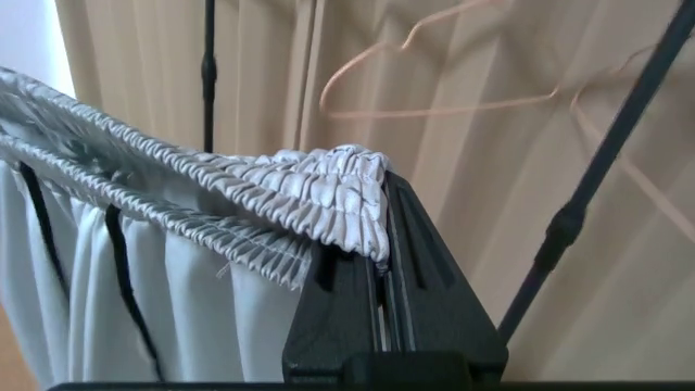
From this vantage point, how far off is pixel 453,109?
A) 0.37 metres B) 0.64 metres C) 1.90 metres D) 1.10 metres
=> B
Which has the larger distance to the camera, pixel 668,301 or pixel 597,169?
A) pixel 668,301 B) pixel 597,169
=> A
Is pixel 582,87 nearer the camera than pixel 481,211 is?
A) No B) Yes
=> B
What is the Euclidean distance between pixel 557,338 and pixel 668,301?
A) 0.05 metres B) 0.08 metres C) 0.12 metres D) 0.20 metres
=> D
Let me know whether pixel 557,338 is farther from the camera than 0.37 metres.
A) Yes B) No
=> A
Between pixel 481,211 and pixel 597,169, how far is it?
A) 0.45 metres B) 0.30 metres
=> B
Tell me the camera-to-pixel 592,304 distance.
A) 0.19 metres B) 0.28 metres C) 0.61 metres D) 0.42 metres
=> C
